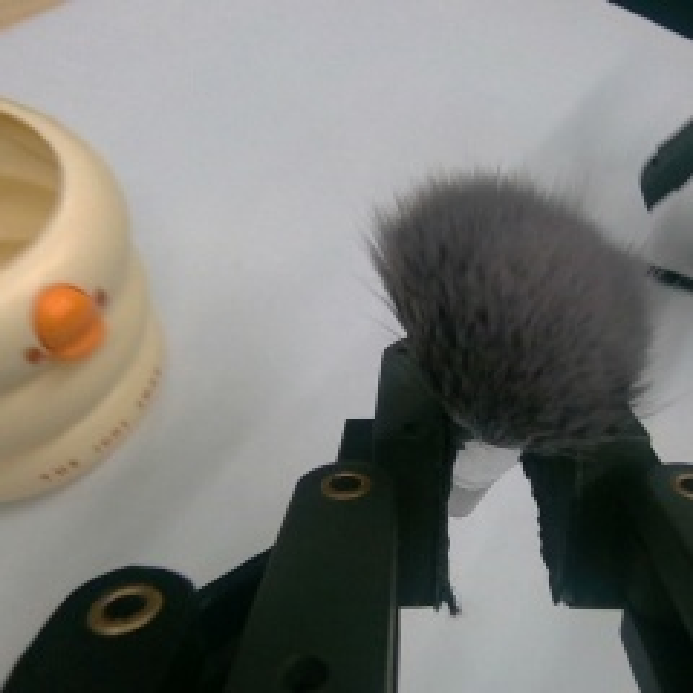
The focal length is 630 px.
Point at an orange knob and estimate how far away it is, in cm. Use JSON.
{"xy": [67, 321], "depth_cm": 16.1}
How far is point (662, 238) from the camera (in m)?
0.356
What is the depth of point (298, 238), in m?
0.304
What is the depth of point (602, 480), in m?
0.076
